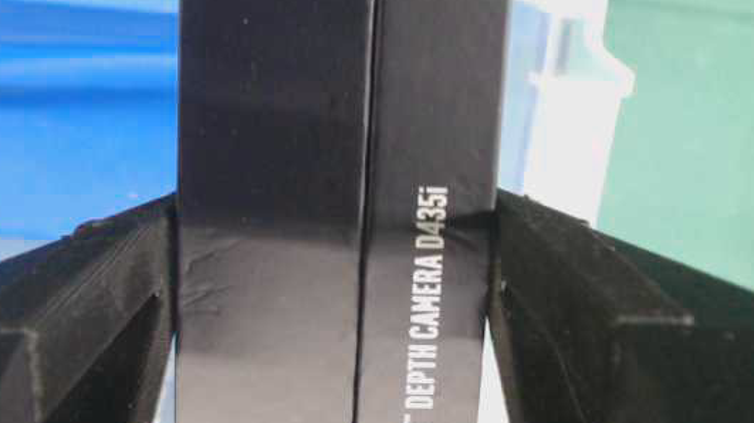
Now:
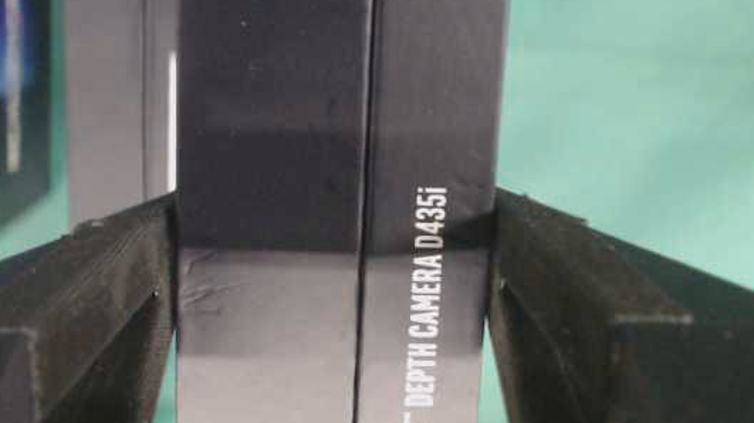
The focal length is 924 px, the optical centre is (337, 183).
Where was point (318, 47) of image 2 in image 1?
moved
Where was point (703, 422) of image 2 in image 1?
on the gripper
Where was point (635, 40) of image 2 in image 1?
out of view
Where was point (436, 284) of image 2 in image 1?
moved
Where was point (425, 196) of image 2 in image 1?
moved
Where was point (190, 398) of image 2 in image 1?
moved
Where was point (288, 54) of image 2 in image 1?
moved
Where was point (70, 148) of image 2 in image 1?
out of view
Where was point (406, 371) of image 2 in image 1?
moved
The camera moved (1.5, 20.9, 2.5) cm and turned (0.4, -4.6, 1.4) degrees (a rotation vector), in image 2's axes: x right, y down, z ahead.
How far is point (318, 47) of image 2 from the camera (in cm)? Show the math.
In image 1: it moved, so can't triangulate
Estimated depth: about 12.7 cm
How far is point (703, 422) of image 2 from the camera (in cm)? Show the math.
In image 1: it moves with the camera, so can't triangulate
Estimated depth: about 7.8 cm
